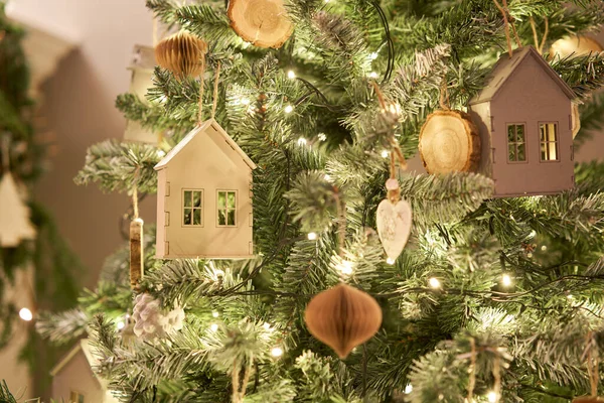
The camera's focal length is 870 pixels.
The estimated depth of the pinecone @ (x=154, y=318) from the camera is 66.5 cm.
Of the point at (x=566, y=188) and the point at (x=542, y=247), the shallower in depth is the point at (x=566, y=188).
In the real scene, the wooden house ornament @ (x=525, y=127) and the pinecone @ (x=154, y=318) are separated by 31.6 cm, point to point.
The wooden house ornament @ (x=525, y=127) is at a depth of 64.6 cm.
